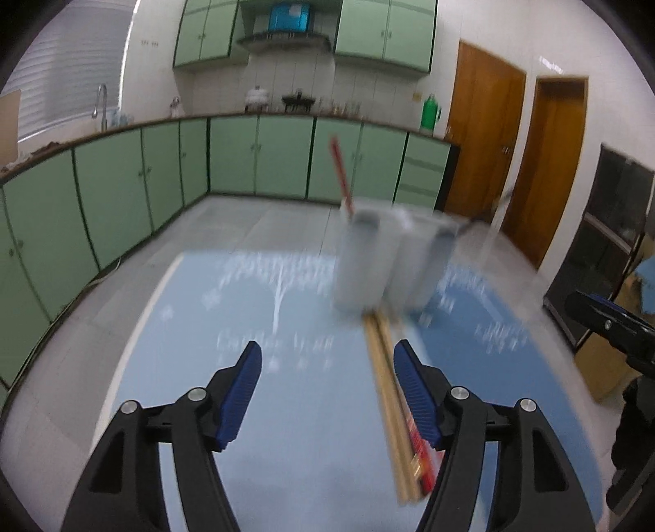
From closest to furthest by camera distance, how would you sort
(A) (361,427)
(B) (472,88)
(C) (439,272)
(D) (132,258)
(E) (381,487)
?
(E) (381,487)
(A) (361,427)
(C) (439,272)
(D) (132,258)
(B) (472,88)

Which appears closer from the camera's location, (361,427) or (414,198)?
(361,427)

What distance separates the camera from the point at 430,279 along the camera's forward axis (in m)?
0.308

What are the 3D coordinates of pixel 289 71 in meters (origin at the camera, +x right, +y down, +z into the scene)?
(-0.374, -2.018, 1.819)

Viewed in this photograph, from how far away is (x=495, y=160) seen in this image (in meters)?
2.090

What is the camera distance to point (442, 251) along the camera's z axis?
27.8 cm

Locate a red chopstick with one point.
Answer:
(342, 176)

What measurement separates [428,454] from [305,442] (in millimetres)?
113

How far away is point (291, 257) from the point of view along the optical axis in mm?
409

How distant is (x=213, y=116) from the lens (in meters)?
1.655

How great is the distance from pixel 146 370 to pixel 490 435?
290mm

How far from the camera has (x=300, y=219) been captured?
1825mm

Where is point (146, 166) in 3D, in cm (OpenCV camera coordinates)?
(-110.2, -68.0, 111.9)

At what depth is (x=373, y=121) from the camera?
5.453 ft

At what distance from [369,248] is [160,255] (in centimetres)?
142.3

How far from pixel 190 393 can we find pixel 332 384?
18.8 centimetres

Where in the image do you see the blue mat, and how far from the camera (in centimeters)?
(287, 409), 20.5 centimeters

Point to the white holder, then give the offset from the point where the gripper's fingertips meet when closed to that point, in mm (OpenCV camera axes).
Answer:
(389,262), offset (73, -53, 158)

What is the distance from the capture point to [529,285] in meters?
1.500

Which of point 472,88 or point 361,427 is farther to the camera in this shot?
point 472,88
